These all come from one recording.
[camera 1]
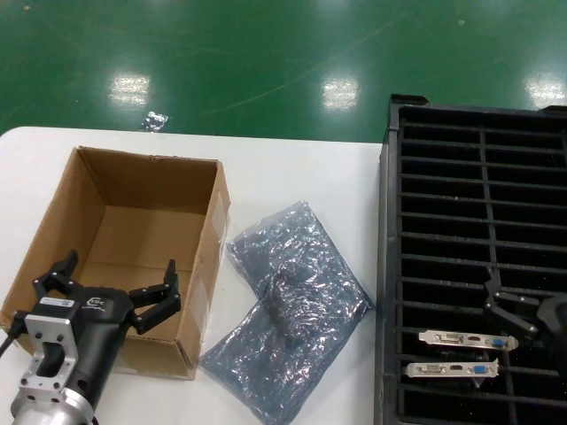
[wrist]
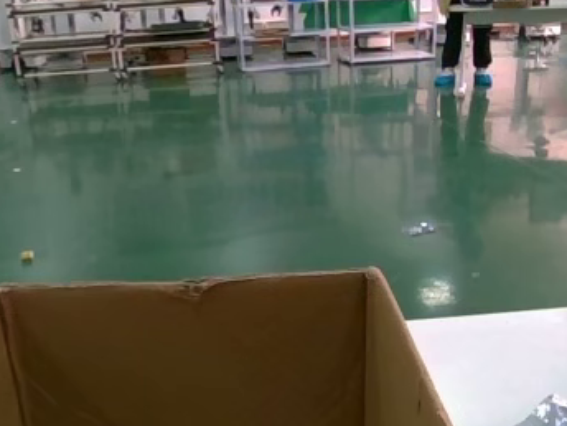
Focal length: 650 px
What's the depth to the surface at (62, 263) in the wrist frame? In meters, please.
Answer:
2.54 m
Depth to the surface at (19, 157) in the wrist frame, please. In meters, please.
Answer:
3.85 m
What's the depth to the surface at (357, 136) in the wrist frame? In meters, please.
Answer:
4.05 m
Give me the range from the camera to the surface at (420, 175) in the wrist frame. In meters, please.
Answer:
3.38 m
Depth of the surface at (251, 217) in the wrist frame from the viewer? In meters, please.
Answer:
2.96 m
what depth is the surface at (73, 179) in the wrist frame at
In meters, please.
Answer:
3.47 m
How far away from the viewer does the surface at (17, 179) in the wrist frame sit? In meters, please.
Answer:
3.49 m
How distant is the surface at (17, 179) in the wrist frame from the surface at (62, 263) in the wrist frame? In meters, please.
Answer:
1.18 m
